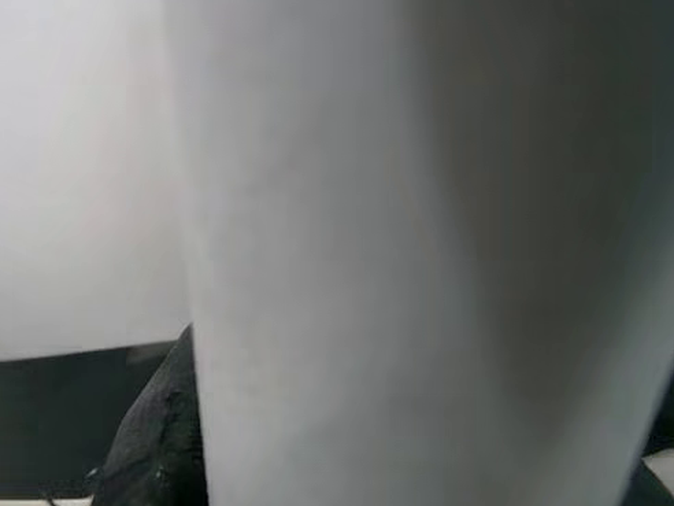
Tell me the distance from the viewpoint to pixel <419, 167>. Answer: Approximately 10.4 centimeters.
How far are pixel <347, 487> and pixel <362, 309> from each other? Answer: Estimated: 3.3 centimeters.
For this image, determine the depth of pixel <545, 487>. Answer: Roughly 7.0 centimeters.
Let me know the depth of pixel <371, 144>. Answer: 11.0 centimeters from the camera.
